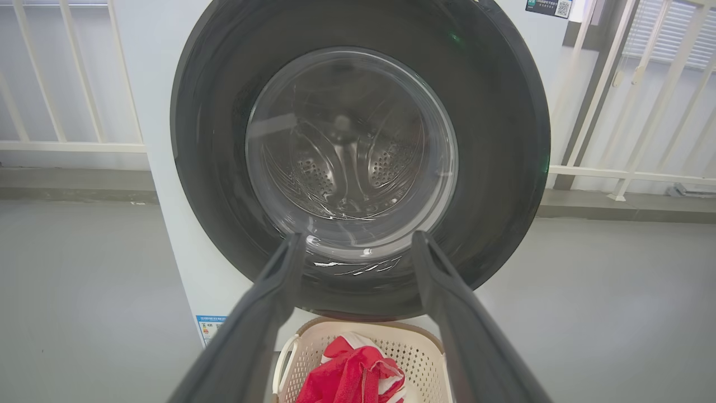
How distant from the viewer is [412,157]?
1.415 ft

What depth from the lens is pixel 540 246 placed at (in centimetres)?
109.1

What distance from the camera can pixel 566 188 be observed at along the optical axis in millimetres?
1578

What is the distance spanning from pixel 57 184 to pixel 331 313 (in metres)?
1.356

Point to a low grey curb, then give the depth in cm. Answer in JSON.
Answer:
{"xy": [72, 187], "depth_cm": 104.8}

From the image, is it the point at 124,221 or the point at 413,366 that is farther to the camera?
the point at 124,221

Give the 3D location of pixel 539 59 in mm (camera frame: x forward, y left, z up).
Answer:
(376, -257, 191)

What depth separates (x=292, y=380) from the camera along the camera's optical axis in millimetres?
454

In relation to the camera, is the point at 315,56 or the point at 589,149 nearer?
the point at 315,56

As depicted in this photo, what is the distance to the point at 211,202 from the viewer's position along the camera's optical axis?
0.402 metres

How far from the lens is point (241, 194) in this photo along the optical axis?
0.422 m

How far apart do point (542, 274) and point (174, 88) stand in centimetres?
111.8

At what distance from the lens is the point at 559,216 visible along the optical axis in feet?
4.589

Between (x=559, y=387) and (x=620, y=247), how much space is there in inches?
34.87

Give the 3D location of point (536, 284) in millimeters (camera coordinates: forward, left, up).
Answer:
(870, -580, -293)

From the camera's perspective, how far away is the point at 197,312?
53.0 cm

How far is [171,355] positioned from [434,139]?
27.92 inches

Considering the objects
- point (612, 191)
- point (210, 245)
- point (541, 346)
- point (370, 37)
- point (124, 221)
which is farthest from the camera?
point (612, 191)
